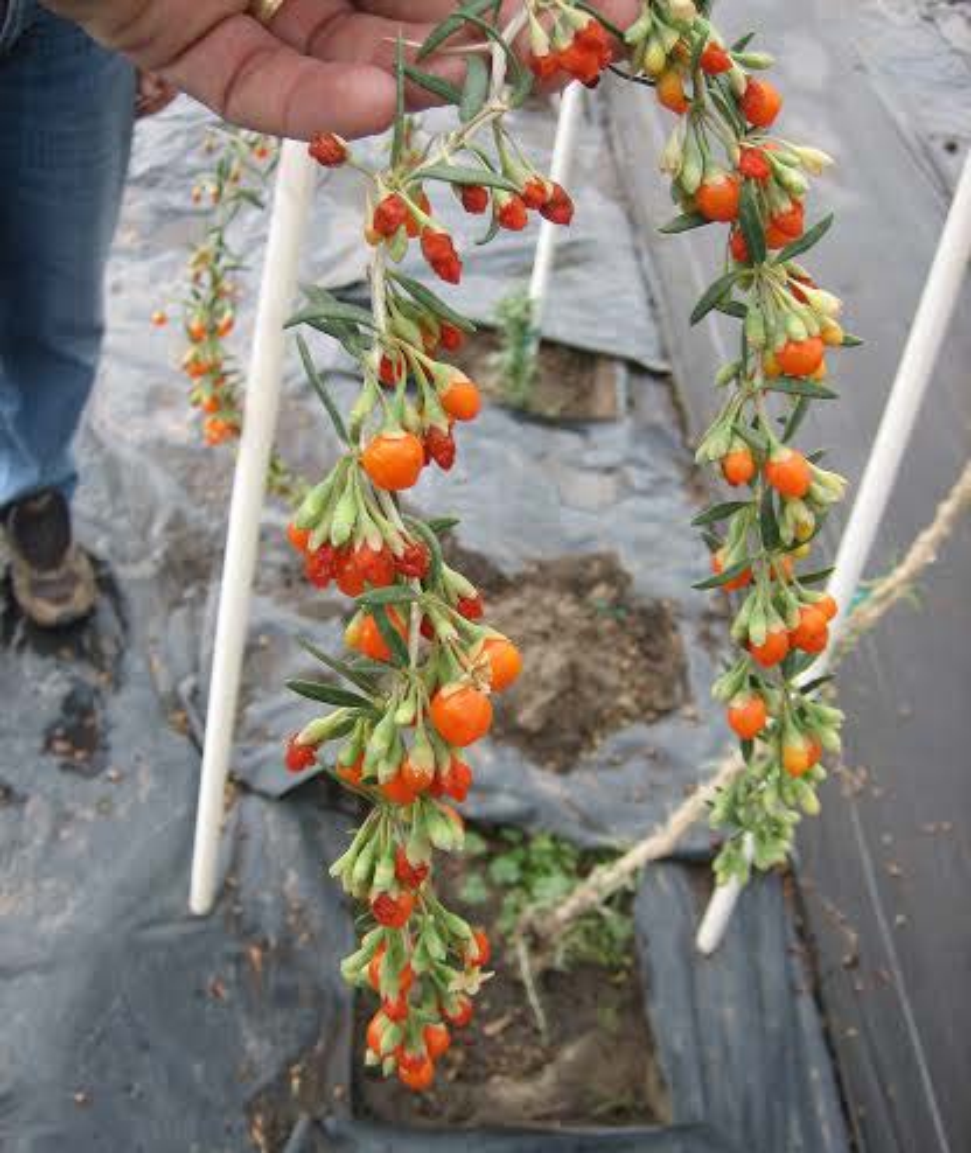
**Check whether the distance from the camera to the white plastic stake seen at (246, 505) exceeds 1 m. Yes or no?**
yes

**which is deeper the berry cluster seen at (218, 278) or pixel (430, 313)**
The berry cluster seen at (218, 278) is further away.

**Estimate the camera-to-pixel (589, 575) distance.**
Pixel (589, 575) sits about 2.61 m away.

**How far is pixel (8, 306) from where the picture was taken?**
Roughly 2.21 m from the viewpoint.

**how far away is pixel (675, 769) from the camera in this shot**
Pixel (675, 769) sits about 2.36 m away.

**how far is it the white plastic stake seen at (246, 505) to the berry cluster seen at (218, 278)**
~0.57 m

